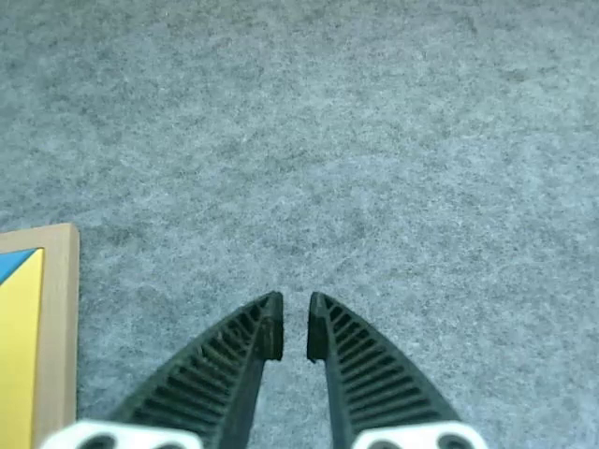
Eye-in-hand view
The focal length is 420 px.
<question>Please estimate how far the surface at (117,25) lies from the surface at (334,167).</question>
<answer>I'd say 14.9 cm.</answer>
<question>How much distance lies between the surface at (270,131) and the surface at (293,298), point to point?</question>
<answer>Somewhere around 8.4 cm.</answer>
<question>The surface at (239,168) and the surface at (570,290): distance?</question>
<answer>roughly 15.0 cm</answer>
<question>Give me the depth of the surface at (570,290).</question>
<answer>Approximately 17.2 cm.</answer>
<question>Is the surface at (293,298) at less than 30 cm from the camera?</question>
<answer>Yes.</answer>
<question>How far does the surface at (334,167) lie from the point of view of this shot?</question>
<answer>It's 19.7 cm away.</answer>
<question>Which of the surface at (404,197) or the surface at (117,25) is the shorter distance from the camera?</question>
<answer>The closer one is the surface at (404,197).</answer>
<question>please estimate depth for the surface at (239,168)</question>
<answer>Estimated at 19.6 cm.</answer>
